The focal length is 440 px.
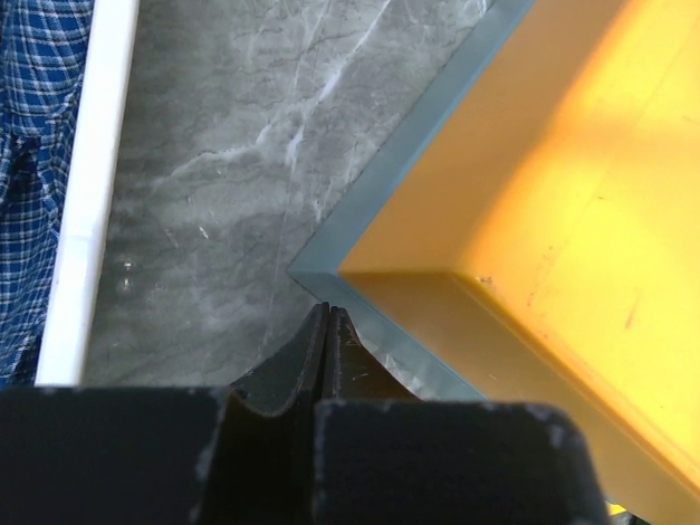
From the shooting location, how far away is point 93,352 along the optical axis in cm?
18.3

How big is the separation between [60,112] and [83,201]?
5.0 centimetres

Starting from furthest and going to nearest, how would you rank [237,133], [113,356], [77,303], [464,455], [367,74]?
1. [367,74]
2. [237,133]
3. [113,356]
4. [77,303]
5. [464,455]

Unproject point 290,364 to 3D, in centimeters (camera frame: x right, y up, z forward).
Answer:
(-1.3, -2.2, 9.3)

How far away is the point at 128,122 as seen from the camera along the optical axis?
0.624ft

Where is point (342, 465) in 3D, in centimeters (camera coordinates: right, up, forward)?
(-0.1, -1.4, 3.0)

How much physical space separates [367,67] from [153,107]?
109 mm

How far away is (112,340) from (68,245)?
0.310ft

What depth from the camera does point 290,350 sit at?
0.102m

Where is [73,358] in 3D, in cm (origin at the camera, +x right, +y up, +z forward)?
(-6.8, -2.3, 10.6)

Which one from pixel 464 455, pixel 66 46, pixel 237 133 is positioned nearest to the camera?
pixel 464 455

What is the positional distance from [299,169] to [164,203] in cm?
6.5

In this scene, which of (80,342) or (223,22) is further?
(223,22)

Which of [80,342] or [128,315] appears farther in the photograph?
[128,315]

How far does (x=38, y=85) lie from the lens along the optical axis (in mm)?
134

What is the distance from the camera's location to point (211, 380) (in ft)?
0.655

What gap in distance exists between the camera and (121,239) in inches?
7.40

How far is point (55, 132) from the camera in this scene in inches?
5.38

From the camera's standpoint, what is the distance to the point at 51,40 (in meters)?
0.128

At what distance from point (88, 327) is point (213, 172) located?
11.0 cm

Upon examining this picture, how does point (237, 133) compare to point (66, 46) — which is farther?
point (237, 133)

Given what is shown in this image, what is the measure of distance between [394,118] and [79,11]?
0.150m

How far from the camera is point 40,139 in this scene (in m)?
0.141
